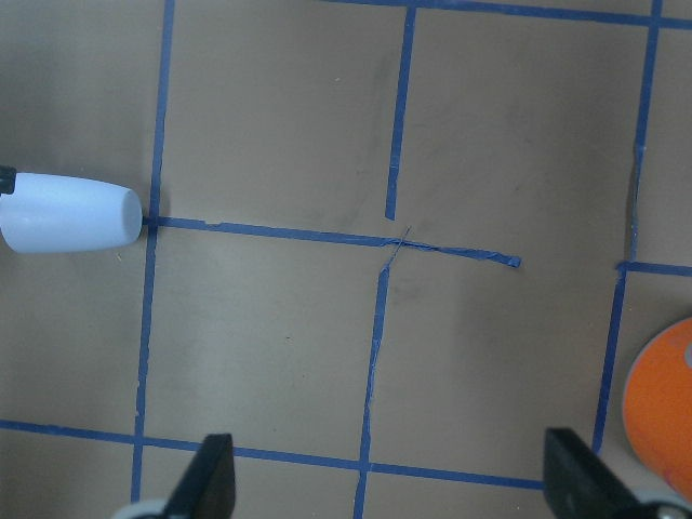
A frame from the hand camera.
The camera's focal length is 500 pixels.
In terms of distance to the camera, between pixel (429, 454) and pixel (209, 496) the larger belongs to pixel (429, 454).
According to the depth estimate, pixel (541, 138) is 49.5 centimetres from the camera.
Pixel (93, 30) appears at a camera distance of 50.9 centimetres.
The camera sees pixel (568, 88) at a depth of 49.0 centimetres.
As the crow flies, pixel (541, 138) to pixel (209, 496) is 47.1 centimetres.
